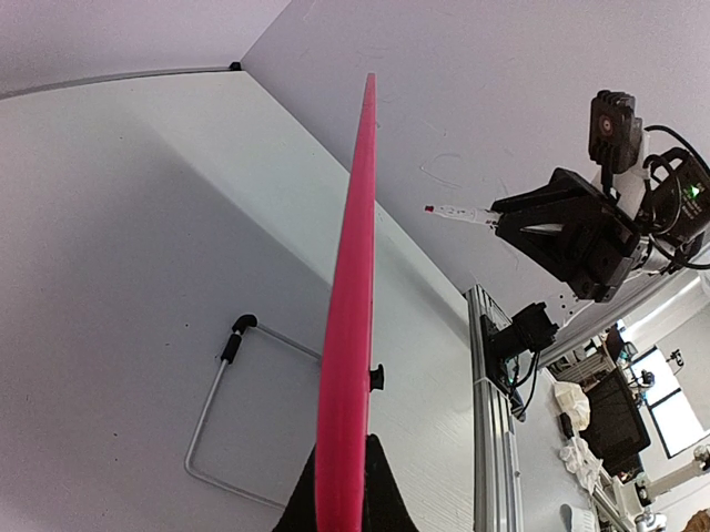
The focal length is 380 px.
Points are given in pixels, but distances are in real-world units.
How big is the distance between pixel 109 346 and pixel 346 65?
68.2 centimetres

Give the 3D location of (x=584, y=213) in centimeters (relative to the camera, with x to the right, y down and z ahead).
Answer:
(17.0, -3.3, 22.9)

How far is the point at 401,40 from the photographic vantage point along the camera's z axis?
65.2 cm

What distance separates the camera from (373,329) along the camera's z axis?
47.7cm

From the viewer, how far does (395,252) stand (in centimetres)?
68.2

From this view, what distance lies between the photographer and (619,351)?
8.363 ft

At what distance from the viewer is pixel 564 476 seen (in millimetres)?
618

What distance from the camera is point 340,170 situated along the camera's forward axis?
2.390 feet

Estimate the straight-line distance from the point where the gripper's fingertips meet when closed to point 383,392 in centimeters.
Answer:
33.9

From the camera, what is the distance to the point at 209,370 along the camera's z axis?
0.274 m

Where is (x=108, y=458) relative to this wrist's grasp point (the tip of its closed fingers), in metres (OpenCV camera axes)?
(-0.145, 0.069, 0.085)

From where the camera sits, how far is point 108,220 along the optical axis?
0.281 m

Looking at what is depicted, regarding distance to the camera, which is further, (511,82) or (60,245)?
(511,82)

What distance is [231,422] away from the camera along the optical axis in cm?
25.9

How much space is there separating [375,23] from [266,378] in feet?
2.228

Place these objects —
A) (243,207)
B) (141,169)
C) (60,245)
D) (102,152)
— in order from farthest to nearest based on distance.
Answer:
(243,207) > (141,169) > (102,152) > (60,245)

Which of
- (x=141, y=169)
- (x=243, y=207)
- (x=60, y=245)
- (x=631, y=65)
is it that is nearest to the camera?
(x=60, y=245)

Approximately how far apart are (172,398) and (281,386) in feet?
0.341

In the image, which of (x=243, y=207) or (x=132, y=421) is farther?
(x=243, y=207)

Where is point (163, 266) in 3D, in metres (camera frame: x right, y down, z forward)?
(-0.155, 0.006, 0.300)

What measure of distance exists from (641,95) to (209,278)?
0.826m

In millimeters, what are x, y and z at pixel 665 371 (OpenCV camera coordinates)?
(3164, 1105, 2664)

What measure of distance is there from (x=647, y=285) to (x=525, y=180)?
0.358m

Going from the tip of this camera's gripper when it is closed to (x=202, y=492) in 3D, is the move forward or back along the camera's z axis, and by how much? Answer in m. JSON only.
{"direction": "forward", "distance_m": 0.114}

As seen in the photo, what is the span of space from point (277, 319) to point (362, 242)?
0.303m

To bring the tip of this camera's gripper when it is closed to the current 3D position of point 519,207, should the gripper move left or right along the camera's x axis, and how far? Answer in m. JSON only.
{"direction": "right", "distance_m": 0.124}
